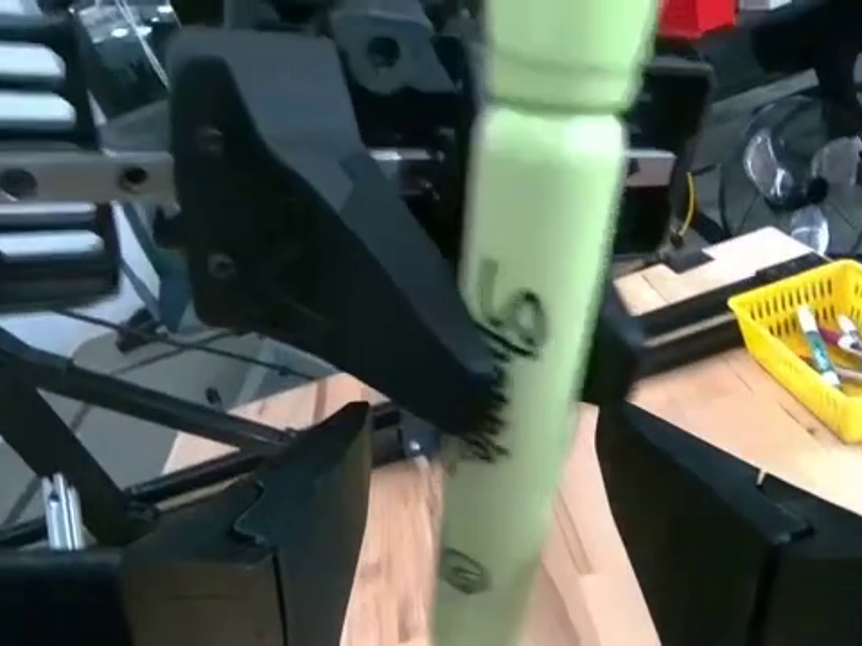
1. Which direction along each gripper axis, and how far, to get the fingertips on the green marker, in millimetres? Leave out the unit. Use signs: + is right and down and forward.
3, -62, -30
